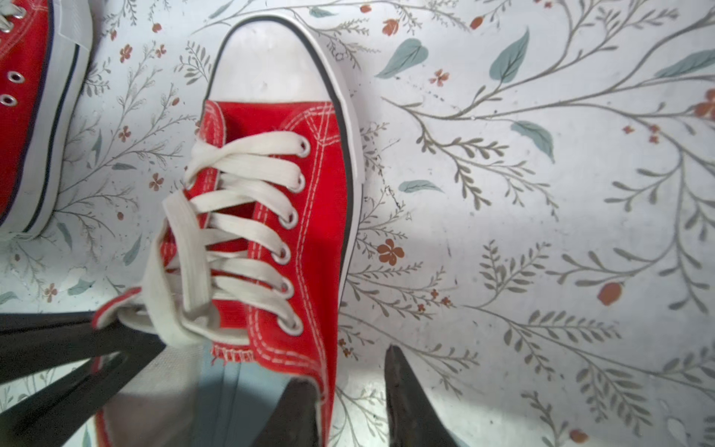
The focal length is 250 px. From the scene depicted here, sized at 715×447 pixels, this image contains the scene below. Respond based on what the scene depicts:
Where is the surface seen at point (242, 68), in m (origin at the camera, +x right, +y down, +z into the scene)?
(-0.055, -0.069, 0.123)

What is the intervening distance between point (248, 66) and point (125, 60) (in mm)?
211

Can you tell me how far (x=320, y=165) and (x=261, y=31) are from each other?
0.067 metres

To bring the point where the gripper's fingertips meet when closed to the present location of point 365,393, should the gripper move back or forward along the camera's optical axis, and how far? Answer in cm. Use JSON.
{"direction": "forward", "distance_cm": 4.1}

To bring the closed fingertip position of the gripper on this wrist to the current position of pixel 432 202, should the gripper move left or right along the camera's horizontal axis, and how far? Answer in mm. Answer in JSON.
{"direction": "right", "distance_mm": 44}

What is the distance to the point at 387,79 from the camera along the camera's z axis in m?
0.161

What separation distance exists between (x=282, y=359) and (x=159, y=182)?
0.187 m

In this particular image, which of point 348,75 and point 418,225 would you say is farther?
point 348,75

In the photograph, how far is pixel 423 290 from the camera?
0.448 feet

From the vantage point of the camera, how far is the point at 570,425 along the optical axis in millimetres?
112

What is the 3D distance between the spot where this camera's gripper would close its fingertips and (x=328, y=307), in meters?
0.024

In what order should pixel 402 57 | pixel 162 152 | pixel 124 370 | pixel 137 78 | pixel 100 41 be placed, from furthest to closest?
pixel 100 41 > pixel 137 78 > pixel 162 152 > pixel 402 57 > pixel 124 370

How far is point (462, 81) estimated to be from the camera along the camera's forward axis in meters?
0.148

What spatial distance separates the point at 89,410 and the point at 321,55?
0.164 meters

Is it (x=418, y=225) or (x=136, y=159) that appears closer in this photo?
(x=418, y=225)

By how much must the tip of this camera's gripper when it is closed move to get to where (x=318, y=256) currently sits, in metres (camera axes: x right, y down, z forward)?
(-0.017, -0.035, 0.018)

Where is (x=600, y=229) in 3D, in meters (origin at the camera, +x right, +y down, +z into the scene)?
(0.119, 0.005, 0.120)

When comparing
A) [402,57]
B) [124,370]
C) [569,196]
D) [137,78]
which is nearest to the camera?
[124,370]

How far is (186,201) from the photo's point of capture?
105mm

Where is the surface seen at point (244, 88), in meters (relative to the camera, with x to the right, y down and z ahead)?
(-0.054, -0.060, 0.124)

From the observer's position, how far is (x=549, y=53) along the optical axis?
13.8cm

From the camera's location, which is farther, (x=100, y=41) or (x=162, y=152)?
(x=100, y=41)

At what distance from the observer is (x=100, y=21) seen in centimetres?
25.5

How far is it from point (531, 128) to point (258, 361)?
166 millimetres

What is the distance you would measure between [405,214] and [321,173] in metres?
0.056

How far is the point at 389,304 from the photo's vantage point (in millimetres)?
140

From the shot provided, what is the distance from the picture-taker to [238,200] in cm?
10.5
